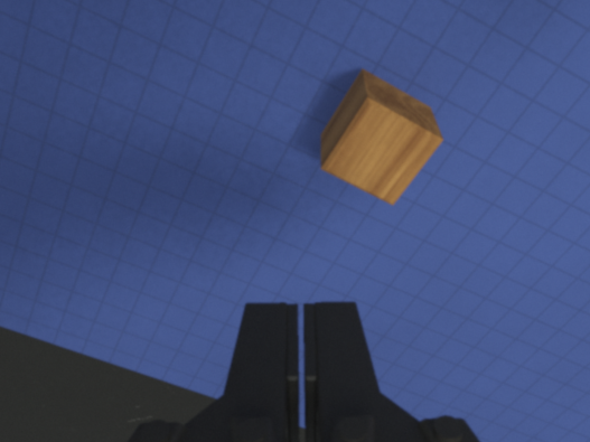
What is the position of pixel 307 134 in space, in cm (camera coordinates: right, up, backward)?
(0.5, 3.3, -22.1)

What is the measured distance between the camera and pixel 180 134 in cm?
22.3

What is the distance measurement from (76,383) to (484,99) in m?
0.251

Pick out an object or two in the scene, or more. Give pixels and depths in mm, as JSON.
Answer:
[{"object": "cube", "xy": [378, 138], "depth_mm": 188}]

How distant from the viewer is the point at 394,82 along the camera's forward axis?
20.8 cm

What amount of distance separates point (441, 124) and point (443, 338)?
0.374 feet

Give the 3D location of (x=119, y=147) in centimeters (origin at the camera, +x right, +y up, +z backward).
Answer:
(-6.9, 2.9, -22.7)

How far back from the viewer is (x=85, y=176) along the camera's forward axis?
23.5cm

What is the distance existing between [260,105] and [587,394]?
229 mm

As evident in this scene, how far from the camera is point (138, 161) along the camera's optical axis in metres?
0.231

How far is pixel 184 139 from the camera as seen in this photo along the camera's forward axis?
0.736ft

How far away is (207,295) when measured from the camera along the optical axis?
0.883 feet

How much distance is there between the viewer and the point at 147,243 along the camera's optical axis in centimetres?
25.3

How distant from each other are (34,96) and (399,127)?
5.36 inches

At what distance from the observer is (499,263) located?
0.252 metres
